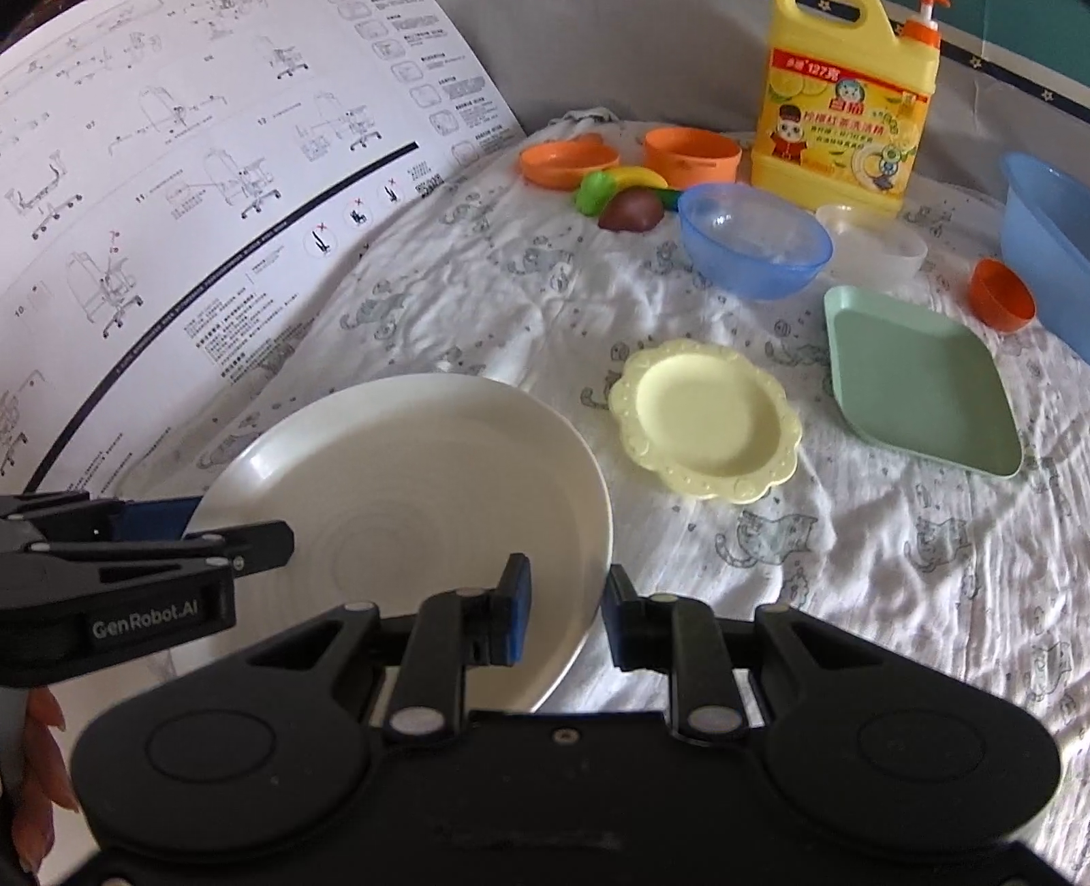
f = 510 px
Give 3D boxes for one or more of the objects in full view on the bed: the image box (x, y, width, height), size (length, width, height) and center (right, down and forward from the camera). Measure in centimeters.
1. yellow scalloped plate: [609, 339, 193, 165]; [9.3, 9.2, 1.6]; [8.1, -1.3, 24.1] cm

